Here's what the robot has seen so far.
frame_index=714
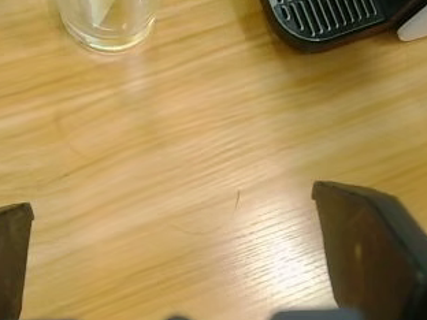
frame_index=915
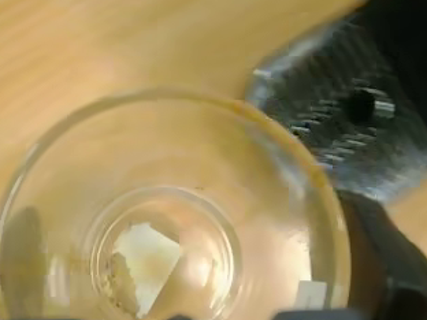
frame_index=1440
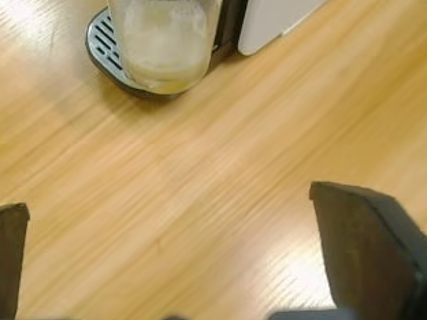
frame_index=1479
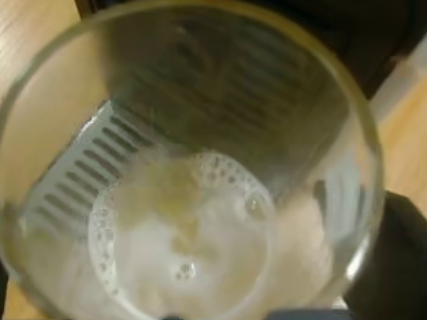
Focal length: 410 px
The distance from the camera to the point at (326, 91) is 9.0 cm.
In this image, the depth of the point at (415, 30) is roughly 7.7 cm.
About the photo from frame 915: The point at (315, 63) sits 19.6 cm from the camera.
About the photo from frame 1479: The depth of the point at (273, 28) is 8.6 cm.
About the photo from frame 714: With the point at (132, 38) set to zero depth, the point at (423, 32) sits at 5.3 cm.
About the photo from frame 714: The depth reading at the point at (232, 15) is 31.1 cm.
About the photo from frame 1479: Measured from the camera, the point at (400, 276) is 8.6 cm away.
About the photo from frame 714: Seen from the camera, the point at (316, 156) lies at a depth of 30.2 cm.
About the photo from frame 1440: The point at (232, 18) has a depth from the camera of 30.5 cm.
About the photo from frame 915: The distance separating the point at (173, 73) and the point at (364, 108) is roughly 8.9 cm.
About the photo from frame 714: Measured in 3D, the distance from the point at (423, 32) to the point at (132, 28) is 21.1 cm.
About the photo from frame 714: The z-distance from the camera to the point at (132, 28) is 26.5 cm.
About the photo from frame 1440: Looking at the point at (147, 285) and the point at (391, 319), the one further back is the point at (147, 285).
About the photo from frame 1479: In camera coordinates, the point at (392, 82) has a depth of 10.0 cm.
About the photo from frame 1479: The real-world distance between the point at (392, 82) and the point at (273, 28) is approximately 3.2 cm.
